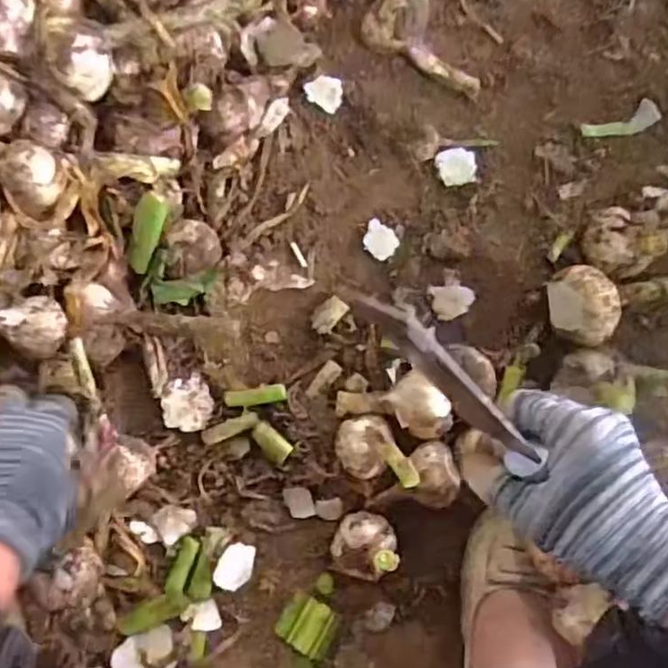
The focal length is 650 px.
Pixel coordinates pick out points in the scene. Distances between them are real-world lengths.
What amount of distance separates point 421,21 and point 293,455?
0.354 m

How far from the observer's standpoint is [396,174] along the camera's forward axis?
0.530 m

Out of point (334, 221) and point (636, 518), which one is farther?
point (334, 221)

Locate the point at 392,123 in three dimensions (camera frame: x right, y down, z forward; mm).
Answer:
(48, -173, 531)

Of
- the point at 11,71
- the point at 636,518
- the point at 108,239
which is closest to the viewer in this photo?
the point at 636,518

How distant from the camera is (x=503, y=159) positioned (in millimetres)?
533

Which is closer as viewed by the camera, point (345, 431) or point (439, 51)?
point (345, 431)

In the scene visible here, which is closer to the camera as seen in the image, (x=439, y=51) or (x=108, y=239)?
(x=108, y=239)

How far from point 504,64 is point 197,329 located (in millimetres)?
340

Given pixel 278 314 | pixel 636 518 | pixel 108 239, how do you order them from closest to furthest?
pixel 636 518
pixel 108 239
pixel 278 314

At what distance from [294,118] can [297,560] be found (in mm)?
352

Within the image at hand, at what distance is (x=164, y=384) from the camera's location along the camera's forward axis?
0.508 metres

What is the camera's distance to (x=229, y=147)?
0.494 metres

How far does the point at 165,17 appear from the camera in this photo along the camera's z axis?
41.4 centimetres

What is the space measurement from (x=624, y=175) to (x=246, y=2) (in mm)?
335

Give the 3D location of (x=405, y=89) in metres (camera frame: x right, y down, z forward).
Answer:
(0.059, -0.203, 0.535)

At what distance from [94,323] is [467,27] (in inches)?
15.38

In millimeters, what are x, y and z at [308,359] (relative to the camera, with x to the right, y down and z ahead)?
(-21, 21, 515)

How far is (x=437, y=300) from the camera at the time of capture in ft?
1.706

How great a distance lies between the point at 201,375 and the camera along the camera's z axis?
51.5 centimetres

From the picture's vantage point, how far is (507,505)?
1.092ft

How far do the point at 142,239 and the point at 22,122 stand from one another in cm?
10.9

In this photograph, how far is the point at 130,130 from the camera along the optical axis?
1.520ft
